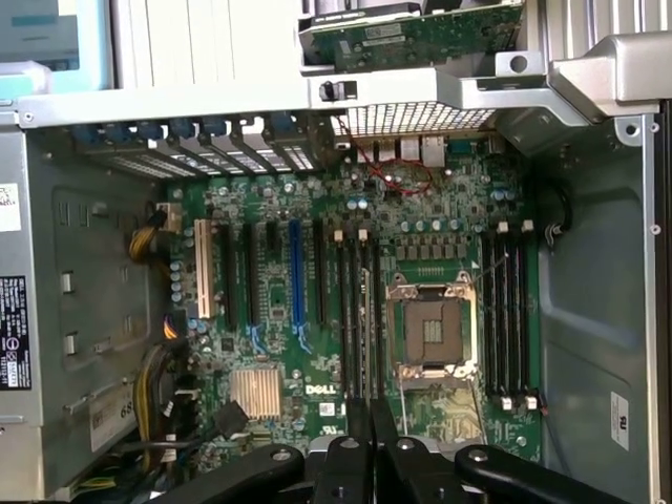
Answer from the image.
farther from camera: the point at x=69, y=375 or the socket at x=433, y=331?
The socket at x=433, y=331 is further.
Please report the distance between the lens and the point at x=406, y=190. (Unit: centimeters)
35.6 centimeters from the camera.
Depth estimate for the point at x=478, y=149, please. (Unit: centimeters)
About 35.1 centimeters from the camera.
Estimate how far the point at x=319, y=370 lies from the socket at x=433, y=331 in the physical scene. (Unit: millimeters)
approx 106 millimeters
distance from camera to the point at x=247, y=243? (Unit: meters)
It's 0.362 meters away.
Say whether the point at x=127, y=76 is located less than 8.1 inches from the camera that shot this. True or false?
false
